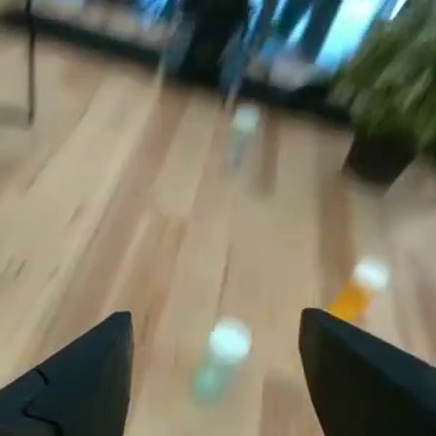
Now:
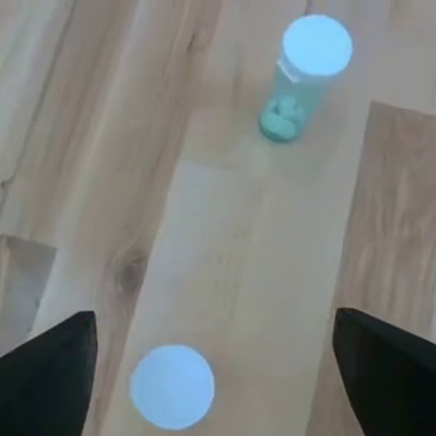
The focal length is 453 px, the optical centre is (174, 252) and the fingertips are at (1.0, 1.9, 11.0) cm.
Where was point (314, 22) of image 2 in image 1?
[228, 323]
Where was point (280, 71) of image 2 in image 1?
[208, 353]
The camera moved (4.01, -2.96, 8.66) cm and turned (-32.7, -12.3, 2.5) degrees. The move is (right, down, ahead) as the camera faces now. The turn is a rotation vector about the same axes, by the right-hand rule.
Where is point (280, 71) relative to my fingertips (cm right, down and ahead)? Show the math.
Match in image 1: (208, 353)
Lens distortion: small
Without the rotation = (208, 353) rotated by (32.7, 12.3, -2.5) degrees = (314, 79)
Parallax in x = 314 - 280 = 34 px
Pixels from centre = 314 - 174 = 140 px
Depth = (focal length * move right - pixels from centre * move ahead) / parallax = (453 * 4.01 - 140 * 8.66) / 34 = (1816.53 - 1212.4) / 34 = 604.13 / 34 = 17.8 cm
Right of the camera = (x - centre x) * depth / focal length = (280 - 174) * 17.8 / 453 = 4.2 cm
Down from the camera = (y - centre y) * depth / focal length = (71 - 252) * 17.8 / 453 = -7.1 cm
Offset = (right, down, depth) - fingertips = (4.2, -7.1, 17.8) - (1.0, 1.9, 11.0) = (3.2, -9.0, 6.8) cm
Between the fingers? no
